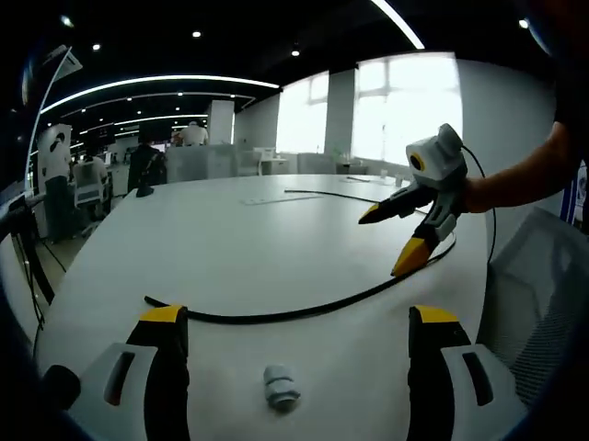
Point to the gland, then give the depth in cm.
column 281, row 386, 9 cm
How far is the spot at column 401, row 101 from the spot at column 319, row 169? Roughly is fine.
161 cm.
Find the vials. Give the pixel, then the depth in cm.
This photo doesn't show any vials.
